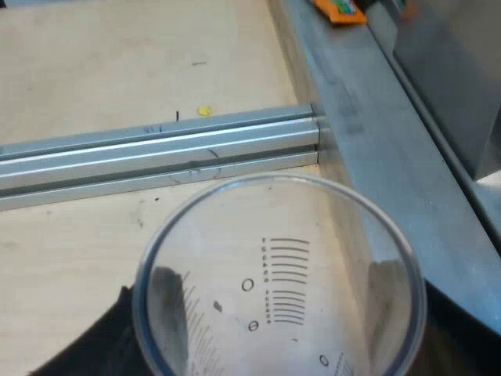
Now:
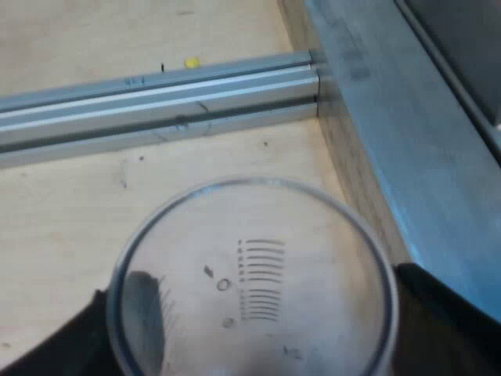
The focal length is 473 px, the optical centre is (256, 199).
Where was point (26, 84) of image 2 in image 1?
[52, 128]
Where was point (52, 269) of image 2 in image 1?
[73, 300]
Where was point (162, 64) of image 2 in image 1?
[177, 112]
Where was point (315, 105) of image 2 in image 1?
[315, 153]
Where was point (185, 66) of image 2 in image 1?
[198, 115]
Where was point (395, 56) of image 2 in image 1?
[387, 114]
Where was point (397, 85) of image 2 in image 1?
[388, 140]
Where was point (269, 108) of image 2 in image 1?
[274, 155]
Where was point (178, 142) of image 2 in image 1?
[190, 185]
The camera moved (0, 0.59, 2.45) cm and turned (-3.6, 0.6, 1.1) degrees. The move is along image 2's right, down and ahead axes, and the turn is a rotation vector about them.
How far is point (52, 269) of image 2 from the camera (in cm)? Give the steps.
Same point in image 1: (73, 300)
Lens distortion: small
Corrected for the turn = (73, 300) rotated by (3.6, -0.6, -1.1) degrees = (71, 273)
Parallax in x = 71 - 52 = 19 px
Pixels from centre = 71 - 256 = -185 px
Depth = (focal length · move right - pixels from centre · move ahead) / parallax = (473 · 0 - (-185) · 2.45) / 19 = (0 - (-453.25)) / 19 = 453.25 / 19 = 23.9 cm
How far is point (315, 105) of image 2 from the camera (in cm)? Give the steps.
Same point in image 1: (315, 153)
Lens distortion: small
Corrected for the turn = (315, 153) rotated by (3.6, -0.6, -1.1) degrees = (309, 122)
Parallax in y = 122 - 105 = 17 px
Pixels from centre = 122 - 199 = -77 px
Depth = (focal length · move down - pixels from centre · move ahead) / parallax = (473 · 0.59 - (-77) · 2.45) / 17 = (279.07 - (-188.65)) / 17 = 467.72 / 17 = 27.5 cm
